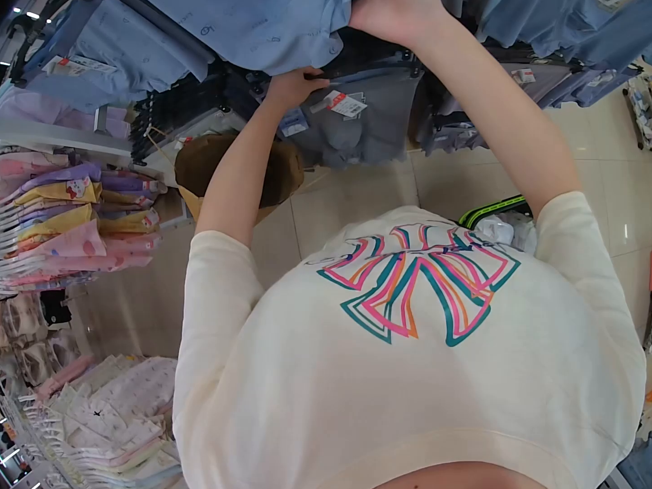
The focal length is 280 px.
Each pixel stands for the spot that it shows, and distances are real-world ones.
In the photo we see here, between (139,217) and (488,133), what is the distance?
1125 millimetres

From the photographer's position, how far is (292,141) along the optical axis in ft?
1.924

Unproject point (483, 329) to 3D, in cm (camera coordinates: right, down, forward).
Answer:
(10.6, 5.7, 15.9)

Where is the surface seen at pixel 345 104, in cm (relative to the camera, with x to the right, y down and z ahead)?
(3.1, -26.3, 47.2)

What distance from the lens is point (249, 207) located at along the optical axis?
12.13 inches

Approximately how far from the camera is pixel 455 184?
1229mm

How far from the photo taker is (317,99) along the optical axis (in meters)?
0.445

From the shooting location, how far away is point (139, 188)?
91.5 centimetres

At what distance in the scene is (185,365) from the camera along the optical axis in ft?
0.608

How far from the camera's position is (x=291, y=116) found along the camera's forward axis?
1.554 feet

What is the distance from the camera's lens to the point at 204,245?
26.3 centimetres

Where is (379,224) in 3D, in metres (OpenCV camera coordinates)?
(0.067, -0.025, 0.341)

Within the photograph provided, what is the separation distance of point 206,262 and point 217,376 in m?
0.119

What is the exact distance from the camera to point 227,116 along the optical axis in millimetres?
489

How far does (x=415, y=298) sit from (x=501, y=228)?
2.757 ft
